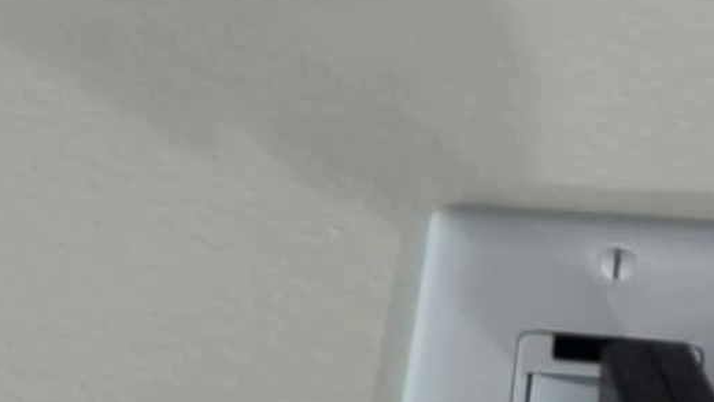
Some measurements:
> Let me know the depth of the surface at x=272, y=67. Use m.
0.233 meters
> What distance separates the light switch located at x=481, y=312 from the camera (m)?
0.193 meters
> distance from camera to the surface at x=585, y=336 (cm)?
18.5 centimeters
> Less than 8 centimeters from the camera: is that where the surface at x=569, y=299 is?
no
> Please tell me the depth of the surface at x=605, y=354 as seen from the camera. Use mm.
160 millimeters
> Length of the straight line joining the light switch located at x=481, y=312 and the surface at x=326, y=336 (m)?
0.033 meters
